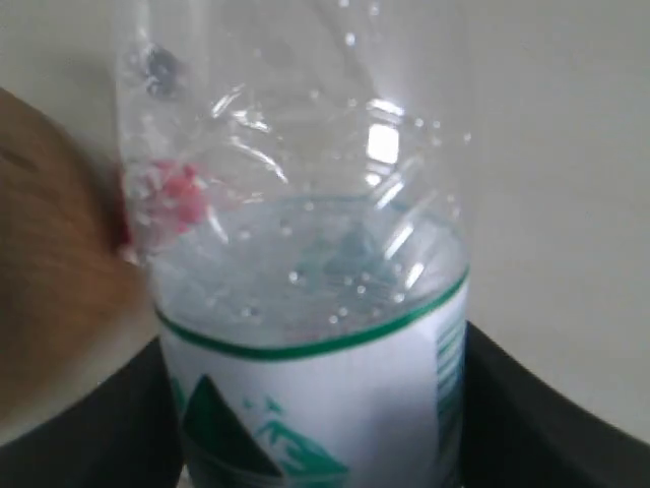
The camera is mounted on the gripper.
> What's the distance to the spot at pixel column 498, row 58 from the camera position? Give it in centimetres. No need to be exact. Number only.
34
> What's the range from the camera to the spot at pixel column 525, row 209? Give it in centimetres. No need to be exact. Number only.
31
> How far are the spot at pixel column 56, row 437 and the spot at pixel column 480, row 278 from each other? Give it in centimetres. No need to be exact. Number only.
26
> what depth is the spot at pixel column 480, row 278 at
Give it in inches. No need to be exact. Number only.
12
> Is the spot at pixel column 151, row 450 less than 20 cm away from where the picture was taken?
Yes.
